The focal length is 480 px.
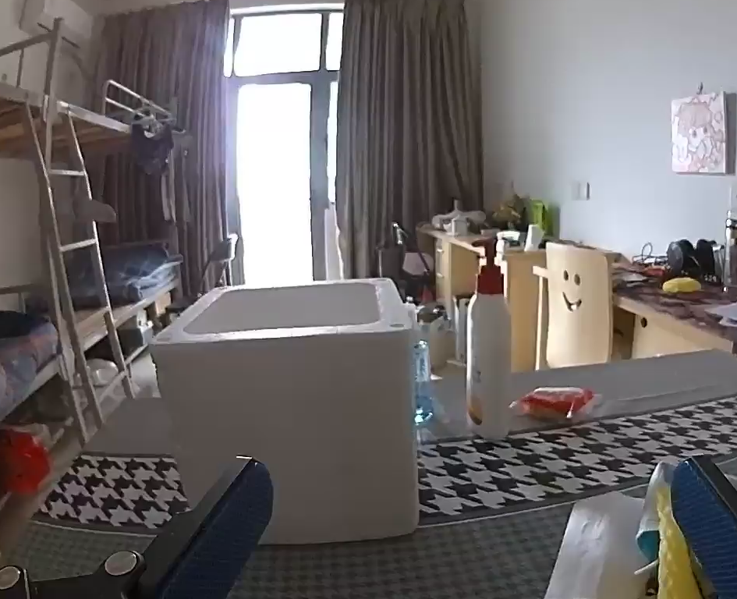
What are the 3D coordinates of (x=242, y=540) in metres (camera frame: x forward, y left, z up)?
(0.090, 0.029, -0.049)

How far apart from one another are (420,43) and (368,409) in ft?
13.249

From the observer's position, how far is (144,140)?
2.673 metres

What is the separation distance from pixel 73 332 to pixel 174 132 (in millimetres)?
2044

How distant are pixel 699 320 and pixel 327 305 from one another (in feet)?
2.675

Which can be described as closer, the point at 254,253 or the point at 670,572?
the point at 670,572

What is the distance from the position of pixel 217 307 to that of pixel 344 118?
3624 mm

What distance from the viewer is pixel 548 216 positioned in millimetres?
2656

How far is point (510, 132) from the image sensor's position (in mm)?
3188

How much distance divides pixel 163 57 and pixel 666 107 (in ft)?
12.267

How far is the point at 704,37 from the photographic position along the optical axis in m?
1.227

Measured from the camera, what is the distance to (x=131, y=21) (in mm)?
3342

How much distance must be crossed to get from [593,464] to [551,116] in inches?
103.33

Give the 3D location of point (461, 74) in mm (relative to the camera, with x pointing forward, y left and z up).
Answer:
(3718, -710, 1919)

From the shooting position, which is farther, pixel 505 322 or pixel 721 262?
pixel 721 262

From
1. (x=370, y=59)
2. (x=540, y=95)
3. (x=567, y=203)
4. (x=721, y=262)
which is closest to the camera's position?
(x=721, y=262)

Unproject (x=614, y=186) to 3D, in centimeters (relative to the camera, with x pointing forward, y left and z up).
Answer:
(196.7, -111.0, 53.8)

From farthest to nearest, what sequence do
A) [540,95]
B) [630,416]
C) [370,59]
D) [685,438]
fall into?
[370,59] → [540,95] → [630,416] → [685,438]

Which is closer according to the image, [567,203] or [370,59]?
[567,203]

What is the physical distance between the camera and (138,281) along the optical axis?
9.600 ft

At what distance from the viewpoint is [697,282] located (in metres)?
1.092

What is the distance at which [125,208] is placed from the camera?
364.4cm

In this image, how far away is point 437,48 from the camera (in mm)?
3663
